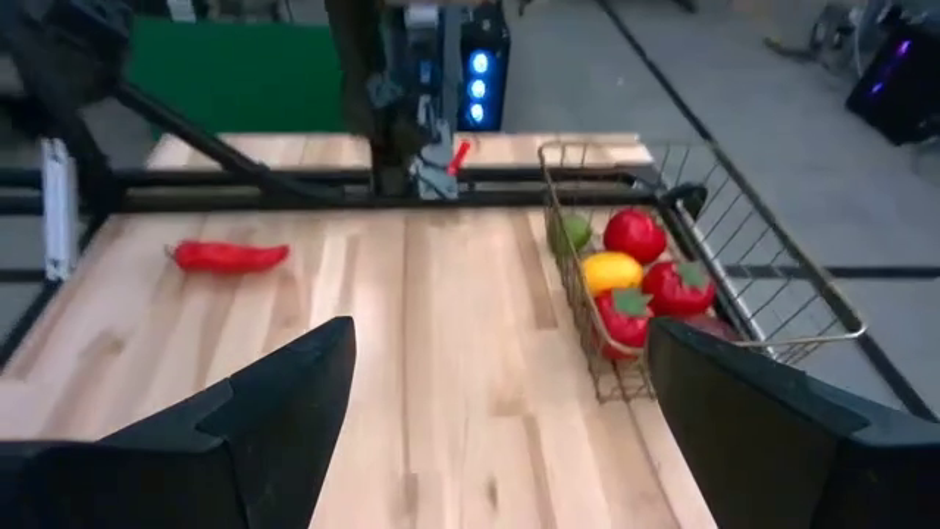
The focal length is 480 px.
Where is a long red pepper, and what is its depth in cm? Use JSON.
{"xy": [228, 257], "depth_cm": 52.2}
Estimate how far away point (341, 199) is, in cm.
62.1
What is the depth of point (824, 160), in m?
2.390
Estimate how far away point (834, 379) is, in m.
1.475
